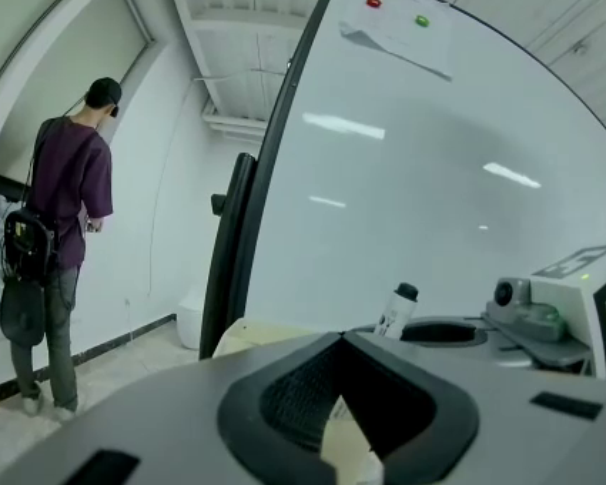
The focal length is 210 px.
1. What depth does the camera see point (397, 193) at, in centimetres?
roughly 17.9 centimetres
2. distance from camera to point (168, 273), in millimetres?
roughly 1946 millimetres
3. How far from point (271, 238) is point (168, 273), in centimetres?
roughly 218.5 centimetres
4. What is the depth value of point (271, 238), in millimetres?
roughly 182 millimetres
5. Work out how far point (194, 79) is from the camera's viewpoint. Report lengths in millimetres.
roughly 1332 millimetres
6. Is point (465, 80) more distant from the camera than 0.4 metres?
nope
